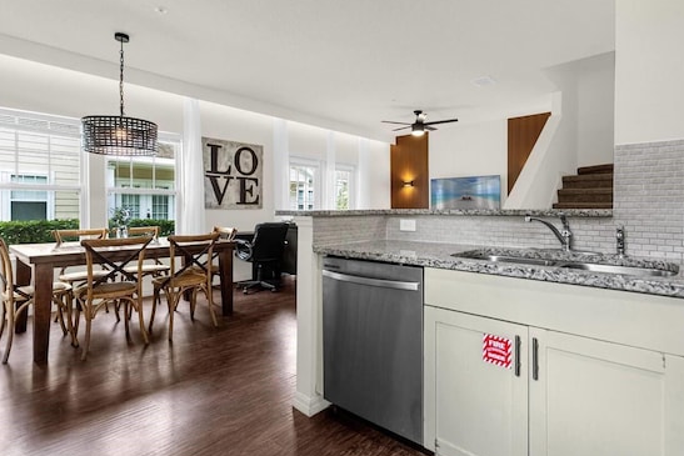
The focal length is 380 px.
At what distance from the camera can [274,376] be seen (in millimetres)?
2621

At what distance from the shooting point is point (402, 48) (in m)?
3.79

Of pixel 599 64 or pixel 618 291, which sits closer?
pixel 618 291

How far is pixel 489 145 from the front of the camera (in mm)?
7156

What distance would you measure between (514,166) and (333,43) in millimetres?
4625

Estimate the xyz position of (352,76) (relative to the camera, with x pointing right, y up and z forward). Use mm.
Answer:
(134, 1906, 4703)

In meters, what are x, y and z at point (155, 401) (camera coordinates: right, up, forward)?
(-1.08, -1.01, 2.29)

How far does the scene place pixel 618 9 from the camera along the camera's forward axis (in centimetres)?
164

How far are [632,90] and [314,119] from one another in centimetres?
561

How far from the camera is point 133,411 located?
7.18 feet

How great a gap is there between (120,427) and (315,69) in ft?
12.7

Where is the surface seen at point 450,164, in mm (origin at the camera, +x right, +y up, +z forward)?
(2280, 1335, 7745)

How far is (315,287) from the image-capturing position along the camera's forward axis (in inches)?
83.4

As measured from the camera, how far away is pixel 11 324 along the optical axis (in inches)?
117

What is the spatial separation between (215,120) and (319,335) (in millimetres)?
4451

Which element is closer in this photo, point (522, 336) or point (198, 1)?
point (522, 336)

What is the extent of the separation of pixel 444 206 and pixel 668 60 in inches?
241

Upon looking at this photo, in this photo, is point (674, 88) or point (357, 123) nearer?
point (674, 88)

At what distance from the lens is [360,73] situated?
456 cm

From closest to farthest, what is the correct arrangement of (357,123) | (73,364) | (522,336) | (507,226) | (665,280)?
(665,280), (522,336), (507,226), (73,364), (357,123)

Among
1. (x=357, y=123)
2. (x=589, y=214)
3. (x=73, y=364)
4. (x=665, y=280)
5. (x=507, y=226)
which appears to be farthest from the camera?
(x=357, y=123)

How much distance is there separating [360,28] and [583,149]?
12.2ft

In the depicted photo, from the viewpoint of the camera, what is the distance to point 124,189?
192 inches
